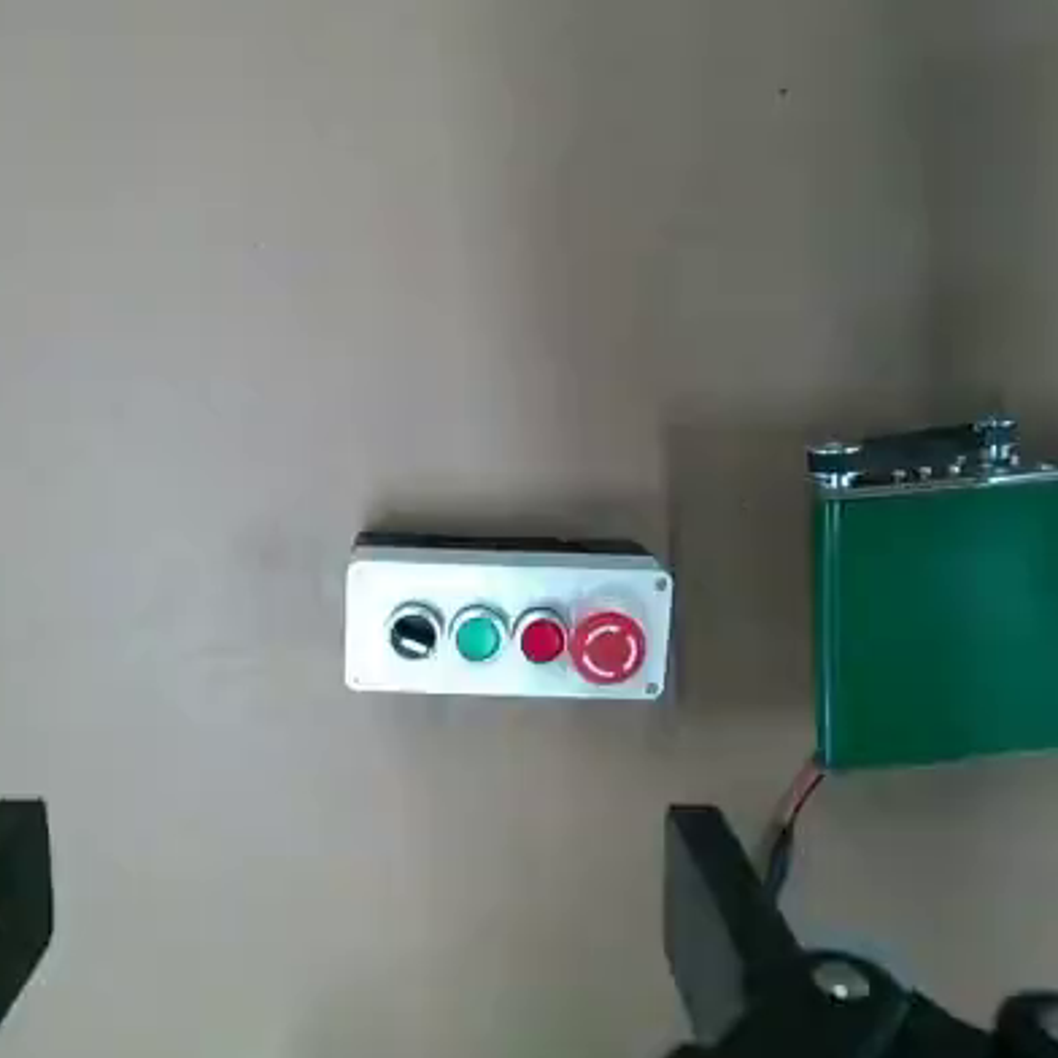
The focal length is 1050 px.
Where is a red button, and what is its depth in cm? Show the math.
Location: (611, 649)
Opposite edges: (574, 654), (643, 640)
Size in the image = √((643 - 574)² + (654 - 640)²) = 70 px
Physical size ≈ 3.6 cm
Distance = focal length × physical size / size in the image = 1050 × 3.6 / 70 = 54.0 cm
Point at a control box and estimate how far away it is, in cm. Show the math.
Location: (465, 616)
Opposite edges: (345, 610), (669, 624)
Size in the image = √((669 - 345)² + (624 - 610)²) = 324 px
Physical size ≈ 17.0 cm
Distance = focal length × physical size / size in the image = 1050 × 17.0 / 324 = 55.1 cm
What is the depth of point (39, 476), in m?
0.599
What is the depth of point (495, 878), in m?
0.649
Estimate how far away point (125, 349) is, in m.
0.587
